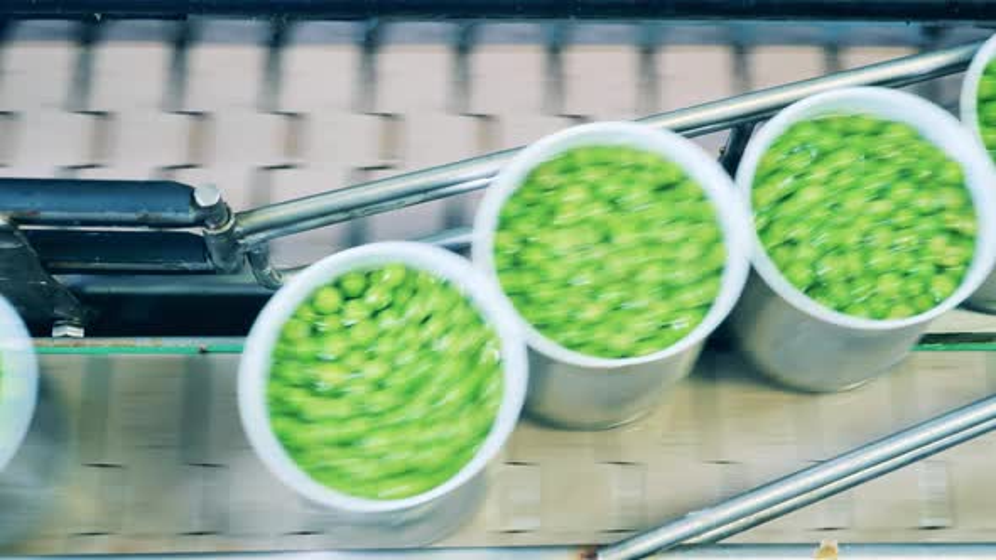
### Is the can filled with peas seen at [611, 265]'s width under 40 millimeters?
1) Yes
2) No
2

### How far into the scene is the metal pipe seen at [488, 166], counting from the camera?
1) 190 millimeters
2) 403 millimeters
2

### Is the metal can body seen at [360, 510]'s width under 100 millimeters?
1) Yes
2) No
1

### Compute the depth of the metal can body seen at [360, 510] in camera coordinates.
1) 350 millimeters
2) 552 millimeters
1

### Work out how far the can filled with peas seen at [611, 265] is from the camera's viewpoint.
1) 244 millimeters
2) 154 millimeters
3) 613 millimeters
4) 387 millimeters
4

